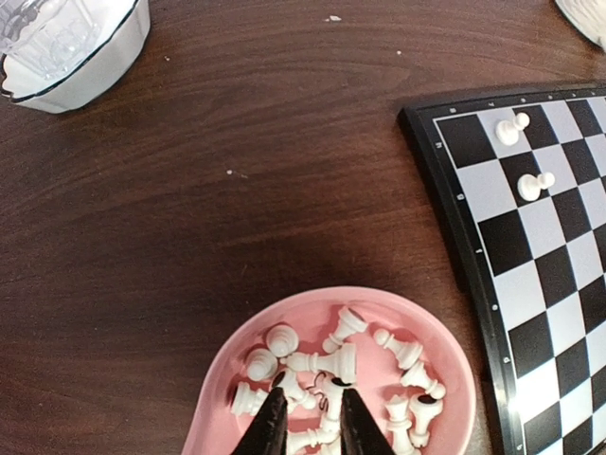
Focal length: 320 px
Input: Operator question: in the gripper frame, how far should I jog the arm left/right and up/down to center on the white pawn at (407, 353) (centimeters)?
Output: 4.5 centimeters right and 2.3 centimeters down
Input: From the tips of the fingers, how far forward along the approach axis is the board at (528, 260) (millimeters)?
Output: 74 millimeters
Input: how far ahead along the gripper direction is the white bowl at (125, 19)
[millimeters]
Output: 130 millimeters
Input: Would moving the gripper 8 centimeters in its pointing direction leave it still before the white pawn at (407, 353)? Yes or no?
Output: no
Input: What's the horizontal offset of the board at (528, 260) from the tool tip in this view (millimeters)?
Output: 125 millimeters right
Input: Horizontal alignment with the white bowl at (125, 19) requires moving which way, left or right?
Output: left
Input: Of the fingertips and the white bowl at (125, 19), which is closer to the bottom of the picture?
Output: the fingertips
